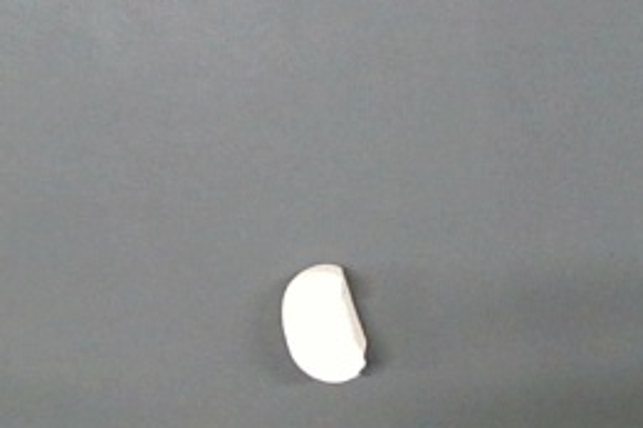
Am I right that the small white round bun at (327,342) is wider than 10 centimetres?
No
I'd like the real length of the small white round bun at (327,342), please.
I make the small white round bun at (327,342) about 6.5 centimetres.
